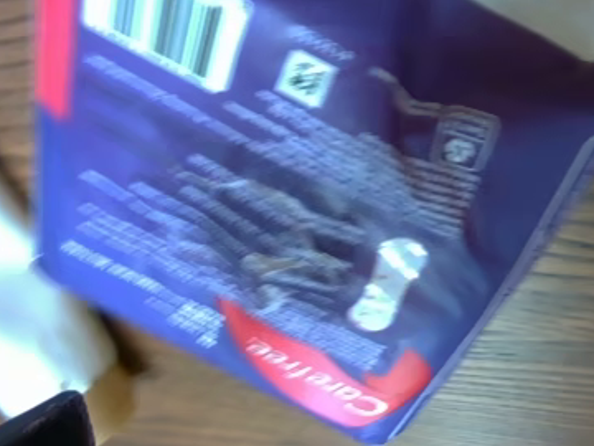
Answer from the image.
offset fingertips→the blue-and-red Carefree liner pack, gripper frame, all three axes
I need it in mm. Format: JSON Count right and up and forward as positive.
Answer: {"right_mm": -2, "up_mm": 46, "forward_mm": 38}
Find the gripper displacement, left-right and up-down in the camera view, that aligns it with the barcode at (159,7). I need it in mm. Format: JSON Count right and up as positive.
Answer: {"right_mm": -38, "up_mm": 66}
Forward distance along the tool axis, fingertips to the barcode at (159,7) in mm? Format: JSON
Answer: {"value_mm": 45}
